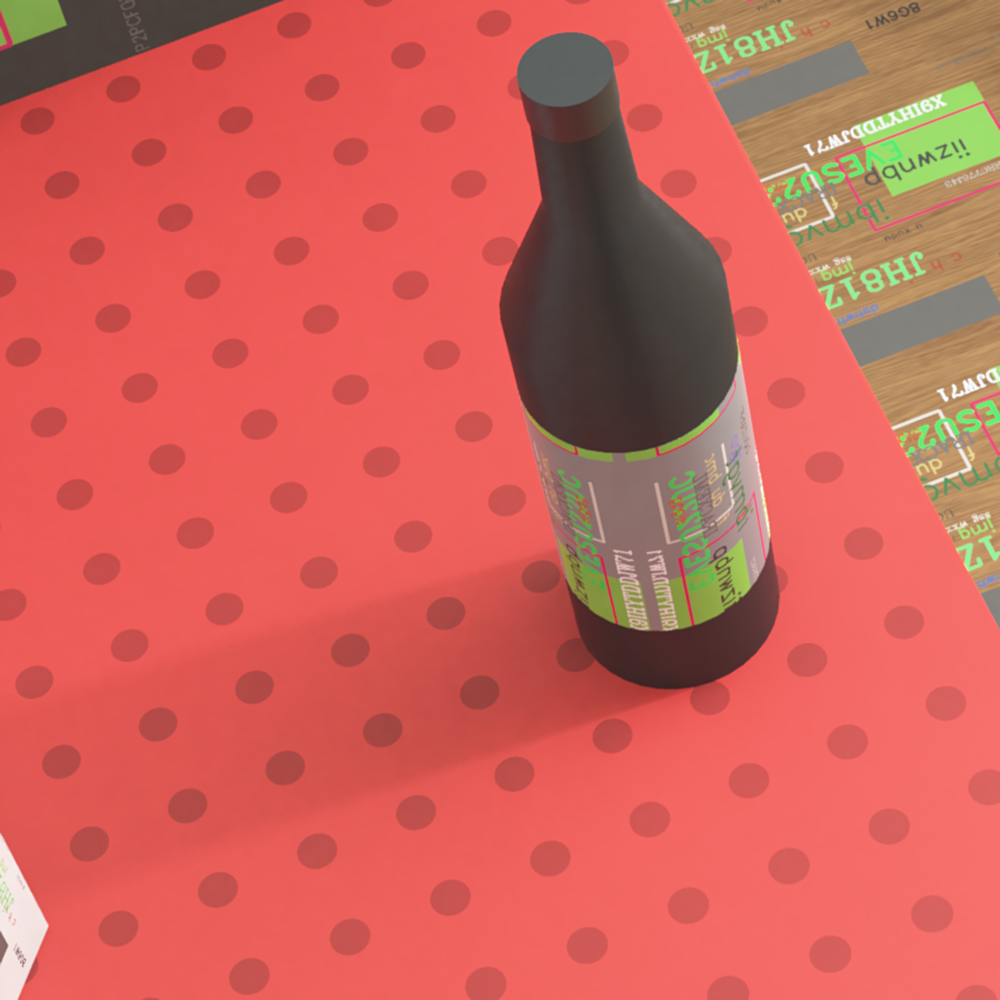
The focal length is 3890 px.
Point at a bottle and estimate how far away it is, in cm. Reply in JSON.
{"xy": [633, 395], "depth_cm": 126.6}
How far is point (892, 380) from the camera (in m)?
2.52
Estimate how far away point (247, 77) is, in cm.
161.4
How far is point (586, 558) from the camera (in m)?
1.36
